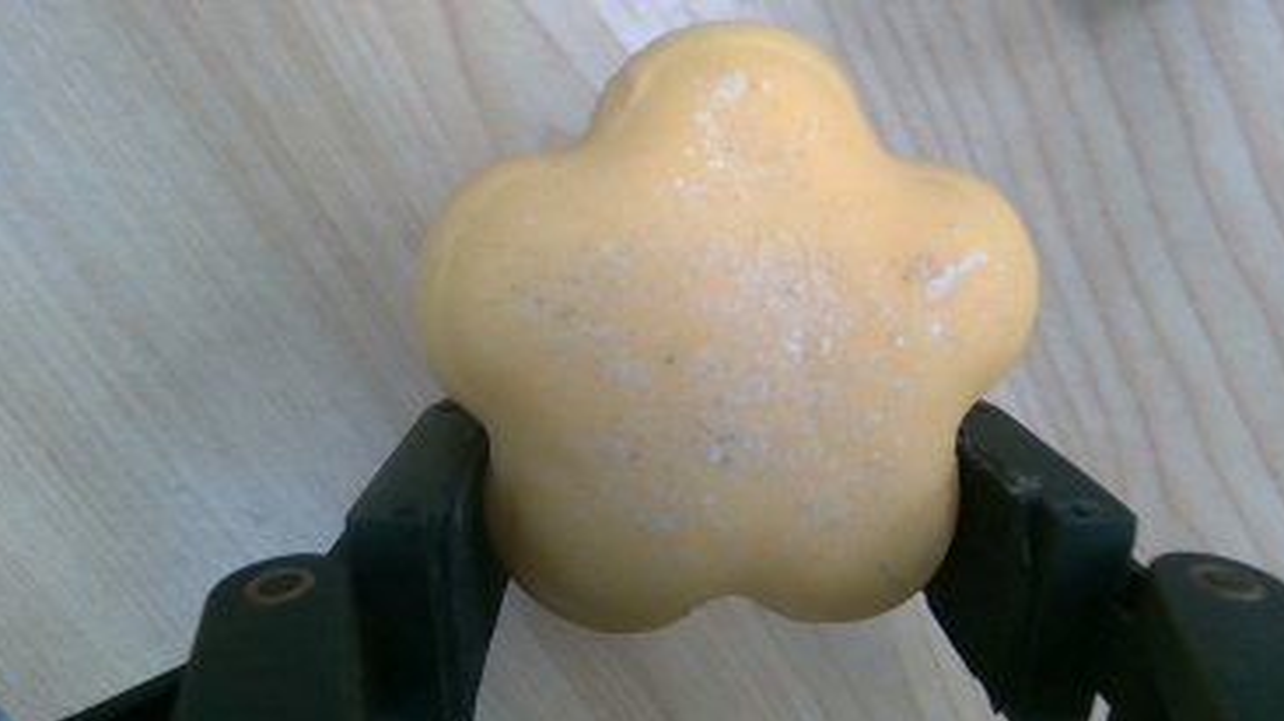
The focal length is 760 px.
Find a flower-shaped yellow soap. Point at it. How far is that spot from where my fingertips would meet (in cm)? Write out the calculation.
Where the fingertips would meet: pixel (723, 463), depth ≈ 11.2 cm
Flower-shaped yellow soap: pixel (729, 292), depth ≈ 6.8 cm
Forward = object depth − fingertip depth = 6.8 − 11.2 = -4.4 cm
Right of the fingertips ≈ -0.3 cm
Down from the fingertips ≈ -1.8 cm
Distance = √(forward² + right² + down²) = √((-4.4)² + (-0.3)² + (-1.8)²) = 4.8 cm
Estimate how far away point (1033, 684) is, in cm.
7.3
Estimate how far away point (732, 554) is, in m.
0.075
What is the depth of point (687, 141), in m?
0.066
